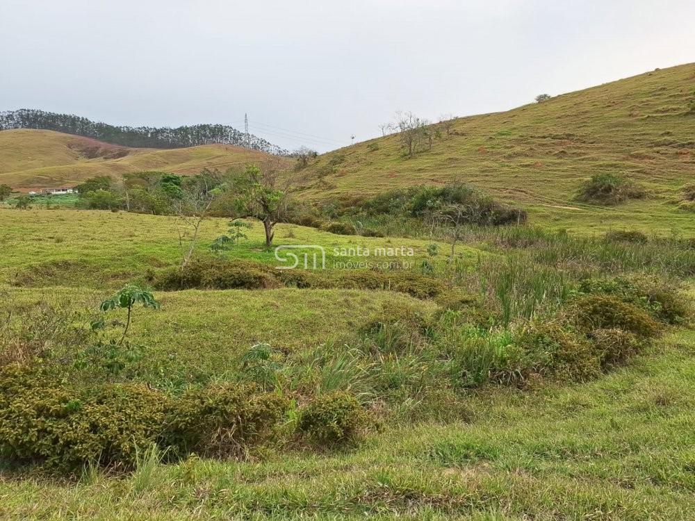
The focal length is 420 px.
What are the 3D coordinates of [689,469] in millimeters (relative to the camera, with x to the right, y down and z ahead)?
(2799, 1711, 3443)

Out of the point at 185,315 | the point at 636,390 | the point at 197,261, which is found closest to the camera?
the point at 636,390

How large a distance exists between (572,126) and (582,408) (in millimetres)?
50595

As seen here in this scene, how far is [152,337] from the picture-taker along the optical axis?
661 centimetres

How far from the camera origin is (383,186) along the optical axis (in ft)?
130

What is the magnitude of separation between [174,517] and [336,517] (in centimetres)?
100

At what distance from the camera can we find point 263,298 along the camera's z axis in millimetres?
9047

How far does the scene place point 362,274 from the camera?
11.7 meters

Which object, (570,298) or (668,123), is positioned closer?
(570,298)

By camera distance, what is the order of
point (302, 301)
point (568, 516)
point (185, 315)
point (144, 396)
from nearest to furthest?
point (568, 516)
point (144, 396)
point (185, 315)
point (302, 301)

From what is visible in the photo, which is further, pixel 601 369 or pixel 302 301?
pixel 302 301

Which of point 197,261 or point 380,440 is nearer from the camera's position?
point 380,440

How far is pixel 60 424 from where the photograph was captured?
3715 millimetres

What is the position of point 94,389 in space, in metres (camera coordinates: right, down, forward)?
(-2.68, 1.36, 4.44)

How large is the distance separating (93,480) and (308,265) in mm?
10673

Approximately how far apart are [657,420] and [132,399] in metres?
5.43

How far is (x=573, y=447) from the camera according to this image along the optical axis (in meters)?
3.94

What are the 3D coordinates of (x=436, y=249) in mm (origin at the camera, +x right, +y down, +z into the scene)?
(3364, -435, 15953)

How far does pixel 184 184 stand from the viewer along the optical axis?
39.6 m

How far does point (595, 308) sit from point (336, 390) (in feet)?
17.6

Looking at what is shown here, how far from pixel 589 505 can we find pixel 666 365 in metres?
4.38

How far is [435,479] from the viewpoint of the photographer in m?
3.15

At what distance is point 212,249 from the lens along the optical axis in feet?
46.2
